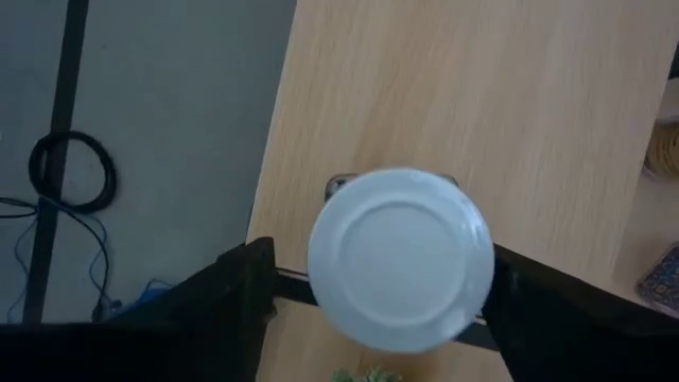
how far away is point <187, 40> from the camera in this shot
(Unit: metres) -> 1.103
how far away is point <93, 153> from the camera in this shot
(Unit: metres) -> 1.151
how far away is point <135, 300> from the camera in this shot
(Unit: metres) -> 1.191
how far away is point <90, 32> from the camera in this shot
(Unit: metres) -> 1.117
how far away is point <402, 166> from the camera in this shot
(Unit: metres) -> 0.157
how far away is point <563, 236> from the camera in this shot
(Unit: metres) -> 0.155
